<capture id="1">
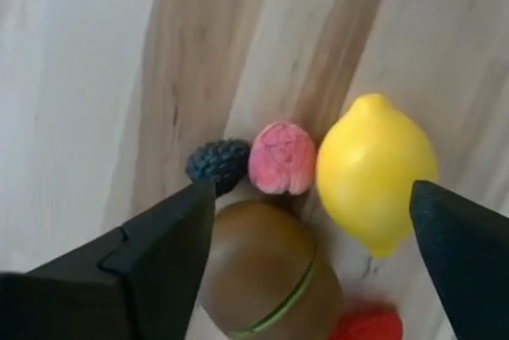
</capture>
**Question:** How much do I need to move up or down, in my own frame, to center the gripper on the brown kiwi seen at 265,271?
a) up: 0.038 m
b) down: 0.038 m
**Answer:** b

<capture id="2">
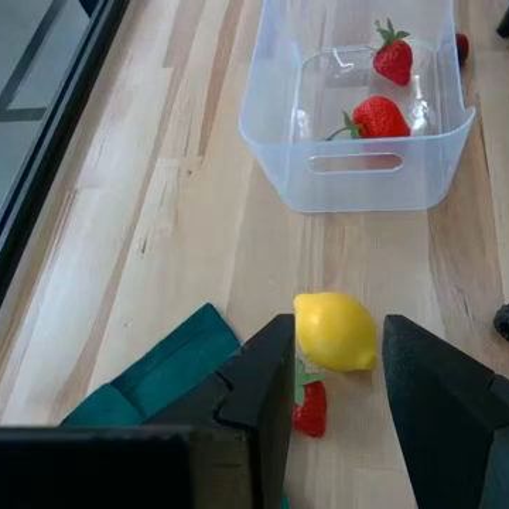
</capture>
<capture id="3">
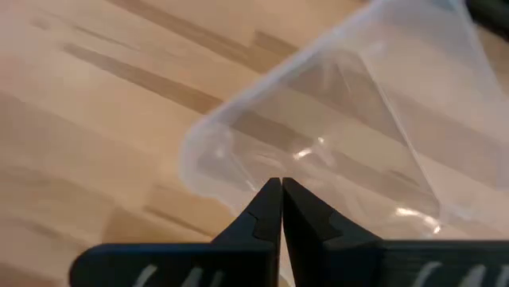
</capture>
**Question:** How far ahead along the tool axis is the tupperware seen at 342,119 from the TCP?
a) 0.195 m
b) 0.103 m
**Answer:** b

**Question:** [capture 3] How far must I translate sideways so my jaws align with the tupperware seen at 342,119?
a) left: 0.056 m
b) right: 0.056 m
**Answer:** b

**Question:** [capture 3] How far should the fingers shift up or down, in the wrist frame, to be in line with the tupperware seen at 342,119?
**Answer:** up: 0.002 m

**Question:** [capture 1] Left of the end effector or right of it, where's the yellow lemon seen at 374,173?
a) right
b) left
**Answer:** a

